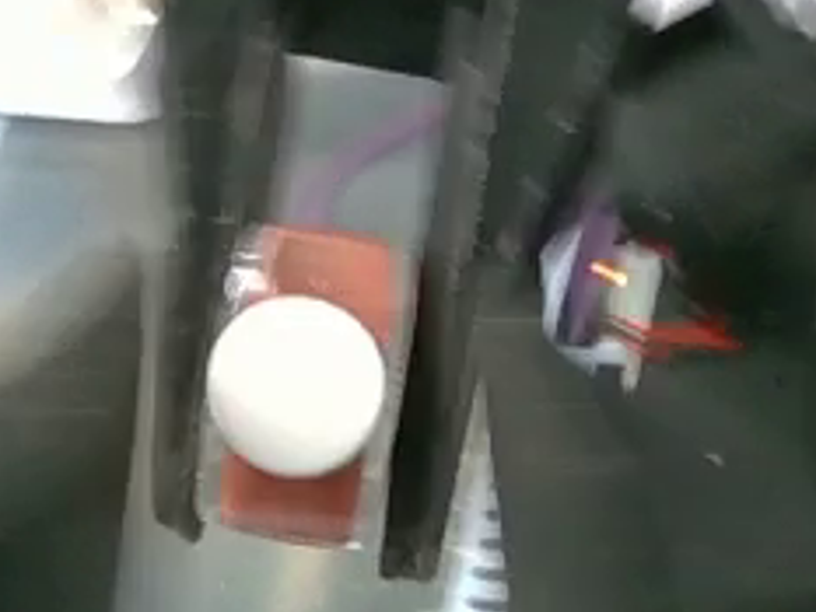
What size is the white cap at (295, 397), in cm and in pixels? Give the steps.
True span ~ 1.6 cm
Endpoints: (295, 295), (295, 477)
Span in the image = 477 - 295 = 182 px
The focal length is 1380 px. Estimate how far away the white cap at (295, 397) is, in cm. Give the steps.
Distance from the camera = focal length * true span / span in the image = 1380 * 1.6 / 182 = 12.1 cm
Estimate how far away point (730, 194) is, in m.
0.42
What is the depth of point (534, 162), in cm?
15.7
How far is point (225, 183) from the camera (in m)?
0.16
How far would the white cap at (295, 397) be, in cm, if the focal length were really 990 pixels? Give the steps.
Distance from the camera = focal length * true span / span in the image = 990 * 1.6 / 182 = 8.7 cm
